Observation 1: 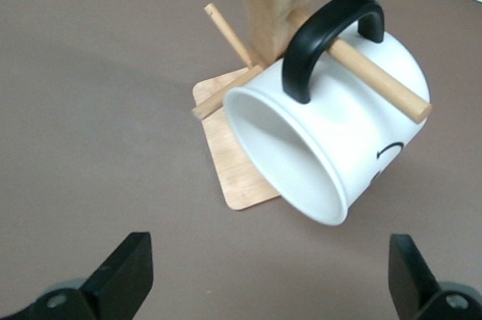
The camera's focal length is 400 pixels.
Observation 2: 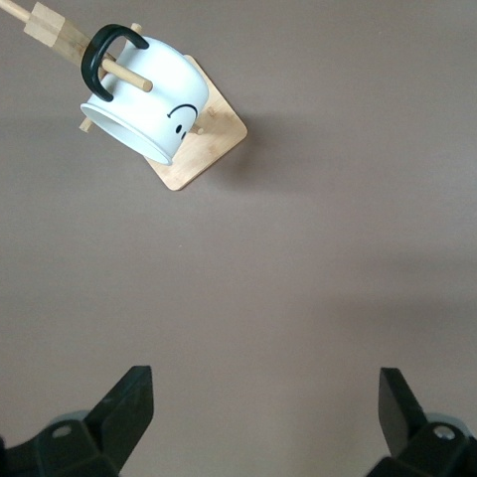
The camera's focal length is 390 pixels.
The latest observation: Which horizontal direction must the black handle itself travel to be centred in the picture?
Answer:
right
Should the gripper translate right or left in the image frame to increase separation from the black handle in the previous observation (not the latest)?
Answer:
left
